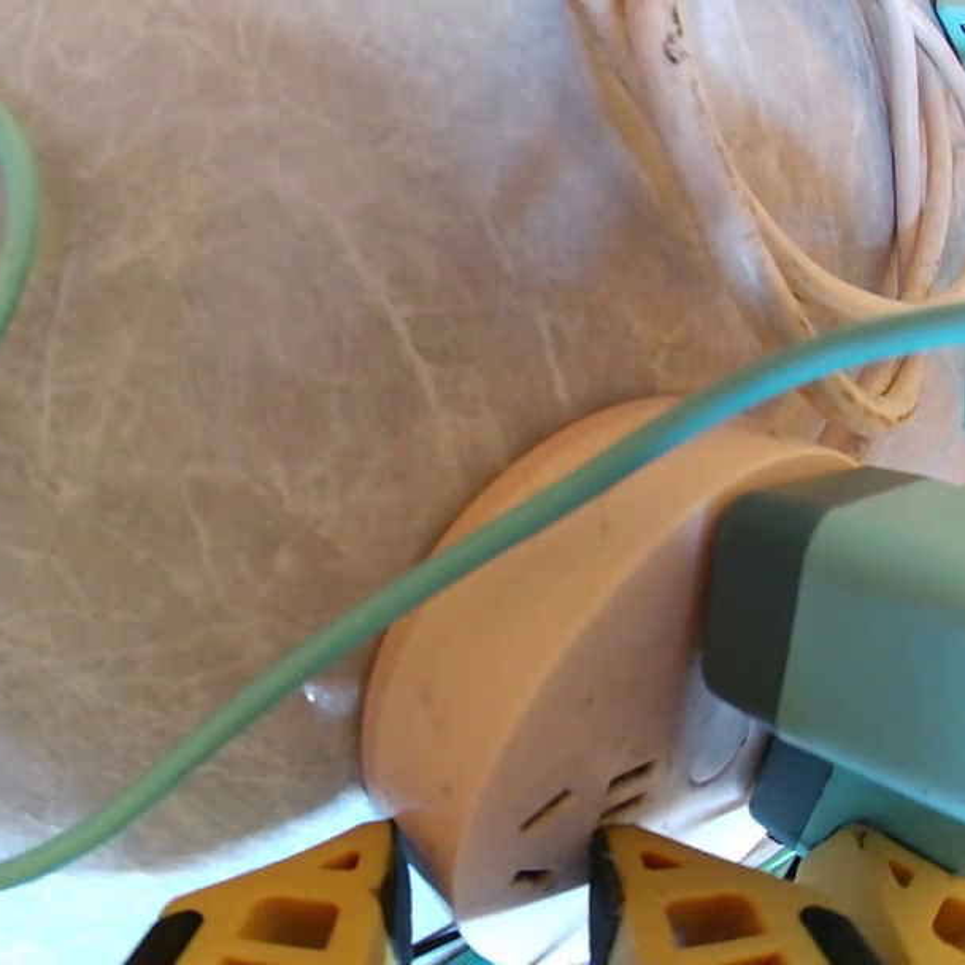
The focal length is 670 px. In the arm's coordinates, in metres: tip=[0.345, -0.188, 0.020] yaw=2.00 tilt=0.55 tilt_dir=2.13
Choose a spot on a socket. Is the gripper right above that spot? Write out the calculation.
Socket: at (542, 708)
Going straight down, the gripper lands at: (507, 836)
Offset right in the picture ≈ -0.001 m
Offset up in the picture ≈ 0.031 m
Picture right, in the arm's axes = (cos(yaw), sin(yaw)) = (cos(2.00), sin(2.00)) = (-0.416, 0.909)
Picture up, in the arm's axes = (-sin(yaw), cos(yaw)) = (-0.909, -0.416)
Move = offset right × picture right + offset up × picture up = -0.001 × (-0.416, 0.909) + 0.031 × (-0.909, -0.416) = (-0.028, -0.014) m
Goal = tip + move = (0.345, -0.188) + (-0.028, -0.014) = (0.317, -0.202) m
Length of the move = √((-0.028)² + (-0.014)²) = 0.031 m
Lined up (within 0.02 m)? 0.031 ≥ 0.02, so no
